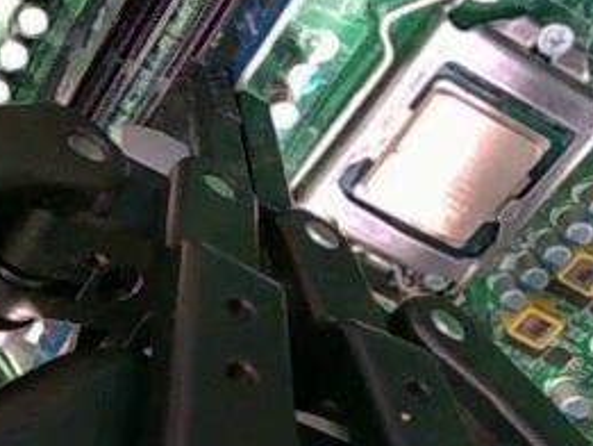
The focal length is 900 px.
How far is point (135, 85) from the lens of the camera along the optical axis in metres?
0.188

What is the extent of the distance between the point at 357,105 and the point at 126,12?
0.176 ft

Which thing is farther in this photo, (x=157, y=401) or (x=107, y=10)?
(x=107, y=10)

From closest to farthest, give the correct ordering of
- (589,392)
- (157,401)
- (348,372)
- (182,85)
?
(157,401) < (348,372) < (182,85) < (589,392)

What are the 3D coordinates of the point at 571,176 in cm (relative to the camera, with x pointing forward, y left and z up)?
(21.1, -6.0, 1.1)

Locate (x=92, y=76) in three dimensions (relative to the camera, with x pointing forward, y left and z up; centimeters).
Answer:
(18.3, 4.3, 3.1)

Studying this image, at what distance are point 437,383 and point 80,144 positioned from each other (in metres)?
0.053

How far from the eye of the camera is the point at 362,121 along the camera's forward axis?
198 millimetres

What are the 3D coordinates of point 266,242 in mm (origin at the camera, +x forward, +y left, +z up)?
(131, 5, -3)

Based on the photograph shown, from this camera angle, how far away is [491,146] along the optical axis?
202 millimetres

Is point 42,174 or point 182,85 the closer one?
point 42,174

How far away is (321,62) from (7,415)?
131 mm

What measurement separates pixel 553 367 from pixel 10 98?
15.3 centimetres

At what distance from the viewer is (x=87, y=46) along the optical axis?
169mm

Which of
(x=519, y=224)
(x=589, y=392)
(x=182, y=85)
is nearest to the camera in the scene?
(x=182, y=85)

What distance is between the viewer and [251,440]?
3.12 inches

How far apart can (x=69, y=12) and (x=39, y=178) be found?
78mm

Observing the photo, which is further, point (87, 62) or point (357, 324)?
point (87, 62)

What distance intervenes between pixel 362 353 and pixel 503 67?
10.7 centimetres

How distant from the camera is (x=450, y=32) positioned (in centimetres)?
18.8

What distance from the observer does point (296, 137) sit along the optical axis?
202 millimetres

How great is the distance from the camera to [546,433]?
0.116 metres

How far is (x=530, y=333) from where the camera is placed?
23.1 cm
